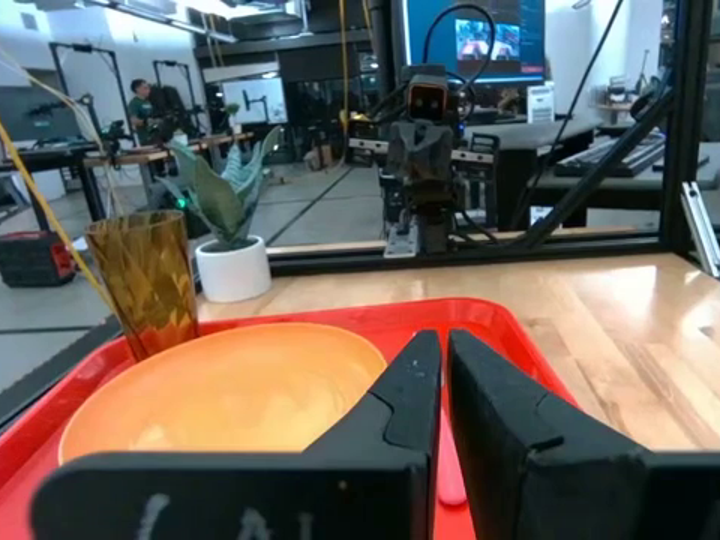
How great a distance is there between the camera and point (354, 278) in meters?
0.752

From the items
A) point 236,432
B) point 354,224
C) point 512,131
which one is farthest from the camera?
point 354,224

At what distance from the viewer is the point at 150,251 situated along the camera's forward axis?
1.573 feet

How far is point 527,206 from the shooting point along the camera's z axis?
1041 millimetres

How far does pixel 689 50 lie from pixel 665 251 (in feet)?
0.919

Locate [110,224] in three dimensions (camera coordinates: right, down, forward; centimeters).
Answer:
(-24.3, -4.5, 49.5)

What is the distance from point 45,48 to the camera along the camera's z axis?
4.667 meters

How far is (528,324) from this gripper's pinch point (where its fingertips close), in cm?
46.2

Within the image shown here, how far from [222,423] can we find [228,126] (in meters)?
5.380

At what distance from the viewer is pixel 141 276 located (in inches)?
18.98

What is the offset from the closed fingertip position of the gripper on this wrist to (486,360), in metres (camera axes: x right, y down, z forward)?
(0.003, -0.004, -0.022)

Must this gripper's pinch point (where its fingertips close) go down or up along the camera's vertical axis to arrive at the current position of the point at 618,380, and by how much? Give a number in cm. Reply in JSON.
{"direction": "down", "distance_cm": 7.8}

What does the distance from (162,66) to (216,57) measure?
1.922 feet

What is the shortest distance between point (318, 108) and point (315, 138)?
0.325 meters

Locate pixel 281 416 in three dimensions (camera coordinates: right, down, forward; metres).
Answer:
(-0.067, 0.126, 0.425)

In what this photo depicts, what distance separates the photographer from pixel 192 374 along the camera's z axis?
1.593 feet

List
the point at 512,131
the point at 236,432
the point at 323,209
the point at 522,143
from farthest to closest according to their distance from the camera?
1. the point at 323,209
2. the point at 512,131
3. the point at 522,143
4. the point at 236,432

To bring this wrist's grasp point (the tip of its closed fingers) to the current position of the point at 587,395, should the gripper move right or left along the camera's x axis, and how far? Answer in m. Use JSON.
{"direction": "right", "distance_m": 0.174}

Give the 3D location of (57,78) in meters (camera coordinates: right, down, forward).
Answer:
(-2.688, -1.707, 4.558)

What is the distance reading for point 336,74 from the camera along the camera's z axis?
522.7 cm

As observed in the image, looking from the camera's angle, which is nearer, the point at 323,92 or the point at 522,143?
the point at 522,143

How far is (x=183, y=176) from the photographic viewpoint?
25.80 inches

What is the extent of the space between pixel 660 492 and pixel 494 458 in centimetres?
4.1

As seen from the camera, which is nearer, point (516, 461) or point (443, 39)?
point (516, 461)

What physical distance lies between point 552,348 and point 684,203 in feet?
1.228

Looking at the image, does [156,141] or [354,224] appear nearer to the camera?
[354,224]

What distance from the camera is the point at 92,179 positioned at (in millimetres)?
4306
